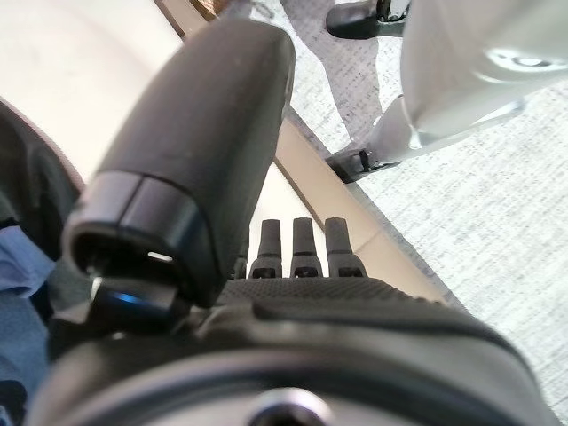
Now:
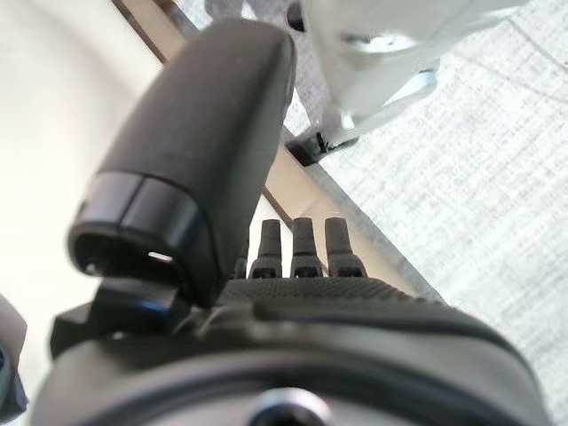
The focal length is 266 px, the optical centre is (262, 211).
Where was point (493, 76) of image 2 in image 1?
[550, 105]
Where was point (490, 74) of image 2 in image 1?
[547, 103]
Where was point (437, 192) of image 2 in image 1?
[487, 223]
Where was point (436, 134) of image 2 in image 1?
[487, 162]
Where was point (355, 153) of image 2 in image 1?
[400, 177]
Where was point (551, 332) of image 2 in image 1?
out of view
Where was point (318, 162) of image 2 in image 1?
[358, 184]
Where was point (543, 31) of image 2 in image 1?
out of view
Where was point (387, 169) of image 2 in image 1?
[434, 196]
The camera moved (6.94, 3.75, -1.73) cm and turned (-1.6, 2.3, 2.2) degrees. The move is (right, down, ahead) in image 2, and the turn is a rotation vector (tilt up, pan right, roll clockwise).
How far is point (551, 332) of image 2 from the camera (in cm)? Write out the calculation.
In image 1: out of view, so can't triangulate
Depth by eye ≈ 63.8 cm
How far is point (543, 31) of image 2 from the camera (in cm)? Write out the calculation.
In image 1: out of view, so can't triangulate
Depth by eye ≈ 59.3 cm
